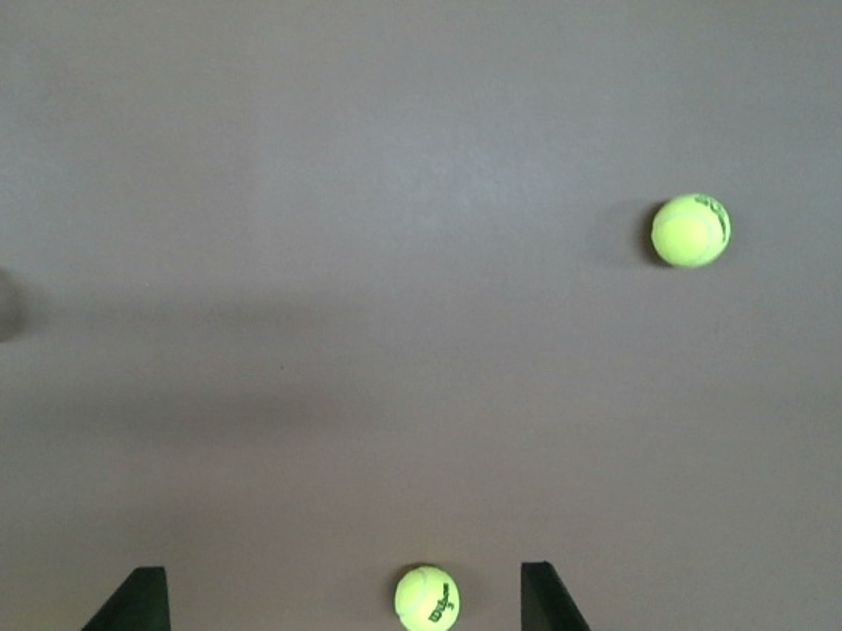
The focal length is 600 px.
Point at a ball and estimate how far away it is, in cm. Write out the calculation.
Pixel: (689, 234)
Endpoints: (690, 194), (690, 267)
Size in the image = 267 - 194 = 73 px
Physical size ≈ 6.6 cm
Depth = focal length * physical size / size in the image = 600 * 6.6 / 73 = 54.2 cm
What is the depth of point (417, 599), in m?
0.610
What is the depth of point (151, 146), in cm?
55.7
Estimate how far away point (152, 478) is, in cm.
62.5
